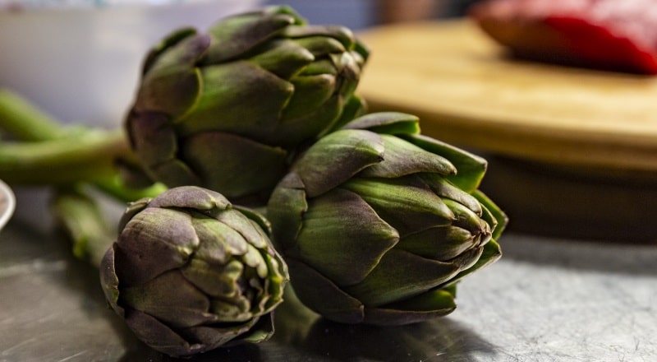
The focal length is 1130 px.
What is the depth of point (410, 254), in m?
0.385
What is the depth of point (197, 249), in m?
0.366
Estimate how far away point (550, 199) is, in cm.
54.0
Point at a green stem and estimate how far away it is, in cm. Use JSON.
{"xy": [82, 224], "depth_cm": 49.8}
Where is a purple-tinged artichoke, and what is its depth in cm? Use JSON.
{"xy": [242, 100], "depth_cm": 43.9}
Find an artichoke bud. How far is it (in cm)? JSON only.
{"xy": [383, 222], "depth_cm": 38.3}
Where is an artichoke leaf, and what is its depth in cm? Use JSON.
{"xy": [401, 278], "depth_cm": 38.6}
